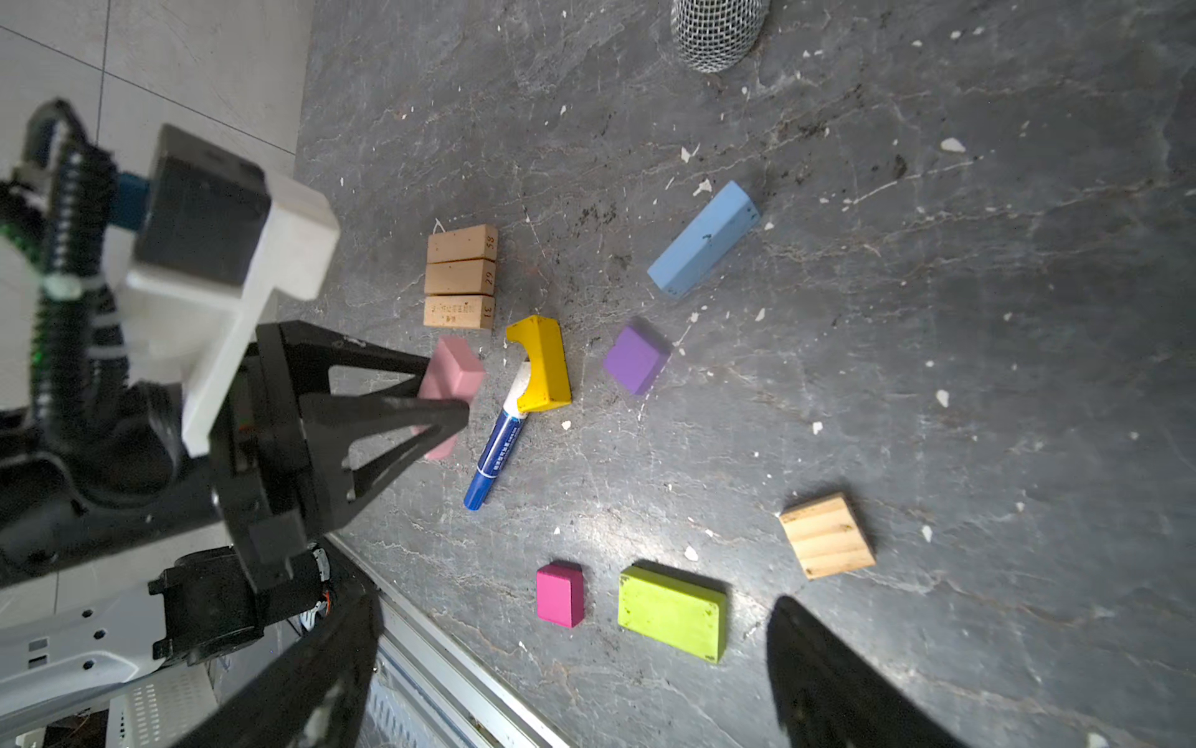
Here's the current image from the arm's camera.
Query: Need to know how long the lime-green block is before moving on. (in inches) Reply in plain English.
Result: It's about 2.4 inches long.
Query: please estimate depth for the tan cube seen at (471, 242)
(in inches) Reply in plain English.
Result: 13.5 inches, roughly.
Query: will need to grip the magenta cube seen at (558, 580), how wide is it
(in inches) Reply in plain English.
Result: My estimate is 1.3 inches.
Query: Give an estimate of the distance between the marker seen at (508, 427) and the magenta cube seen at (558, 580). (in inches) Reply in plain English.
Result: It comes to 4.1 inches.
Query: Identify the one closer to the camera: the lime-green block or the marker. Reply in plain English.
Result: The lime-green block is nearer.
